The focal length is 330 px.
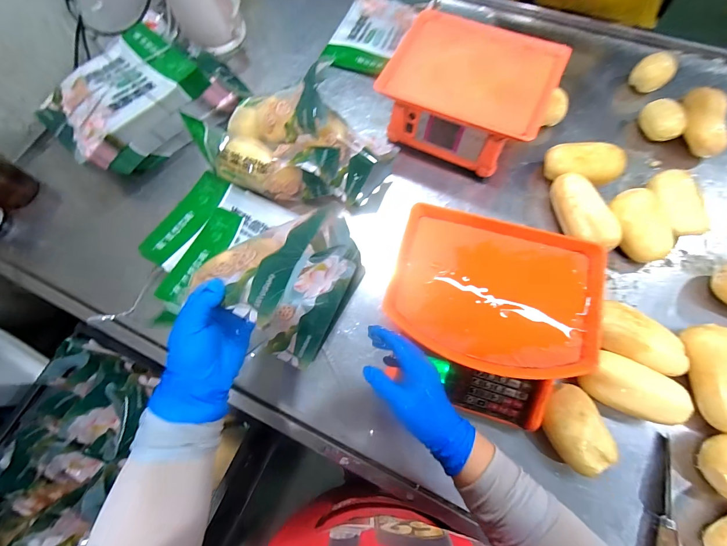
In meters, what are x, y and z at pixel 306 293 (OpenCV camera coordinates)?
(-0.099, 0.036, 0.569)

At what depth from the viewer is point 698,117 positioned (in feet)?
2.091

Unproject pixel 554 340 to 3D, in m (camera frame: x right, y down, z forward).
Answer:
(0.261, 0.092, 0.447)

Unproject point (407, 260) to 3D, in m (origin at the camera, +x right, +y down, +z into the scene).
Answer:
(0.066, -0.019, 0.488)

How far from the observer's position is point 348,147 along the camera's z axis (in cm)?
62.8

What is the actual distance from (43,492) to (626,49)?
4.904 feet

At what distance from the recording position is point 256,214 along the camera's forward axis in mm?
635

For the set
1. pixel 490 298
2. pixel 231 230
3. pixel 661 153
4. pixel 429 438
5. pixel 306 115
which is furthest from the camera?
pixel 661 153

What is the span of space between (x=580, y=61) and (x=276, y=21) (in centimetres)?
84.8

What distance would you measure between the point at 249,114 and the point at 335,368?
52.5cm

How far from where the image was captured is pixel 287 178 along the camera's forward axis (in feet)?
2.061

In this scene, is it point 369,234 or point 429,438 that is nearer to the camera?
point 429,438

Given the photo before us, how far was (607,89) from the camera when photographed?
77.0cm

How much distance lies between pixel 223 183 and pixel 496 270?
53.0 centimetres

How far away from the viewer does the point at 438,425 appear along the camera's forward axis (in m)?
0.349

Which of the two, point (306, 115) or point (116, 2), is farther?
point (116, 2)

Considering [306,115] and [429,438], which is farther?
[306,115]

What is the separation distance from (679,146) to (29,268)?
1342mm

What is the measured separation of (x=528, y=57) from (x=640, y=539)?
800 mm

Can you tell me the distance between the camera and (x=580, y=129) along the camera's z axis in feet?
2.405

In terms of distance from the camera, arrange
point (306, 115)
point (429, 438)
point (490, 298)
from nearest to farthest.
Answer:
1. point (429, 438)
2. point (490, 298)
3. point (306, 115)

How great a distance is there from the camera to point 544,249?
19.25 inches

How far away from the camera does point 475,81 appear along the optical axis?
624 millimetres
